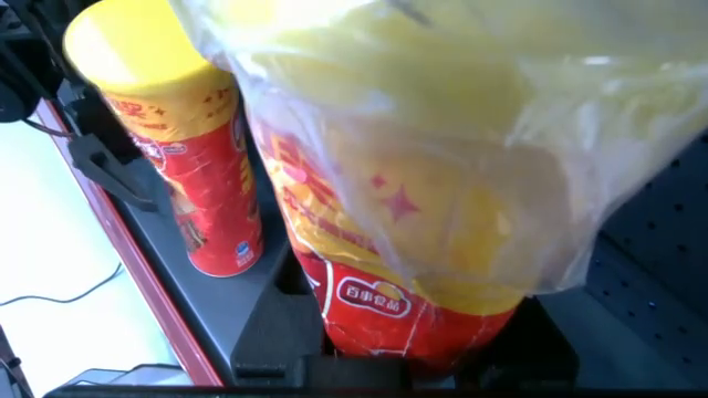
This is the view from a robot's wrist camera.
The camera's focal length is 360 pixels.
What distance separates point 72,263 from the camera?
A: 141 centimetres
B: 256 centimetres
=> A
Let me know the depth of point 216,129.
A: 10 centimetres
B: 19 centimetres
=> B
Estimate the camera's range to point 601,310.
A: 18 centimetres
B: 9 centimetres
C: 35 centimetres
D: 70 centimetres
=> C
Depth reading at point 685,181?
A: 127 centimetres
B: 28 centimetres
C: 60 centimetres
D: 13 centimetres
=> B
Find the distance between point 31,347 and the camera.
A: 241 centimetres
B: 127 centimetres
=> B
Which sits further from the lens, point 25,241 or point 662,248?
A: point 662,248
B: point 25,241
=> B
In the actual world, point 25,241 is how far from point 72,263?
A: 23 centimetres
B: 39 centimetres
C: 114 centimetres
D: 67 centimetres
=> A
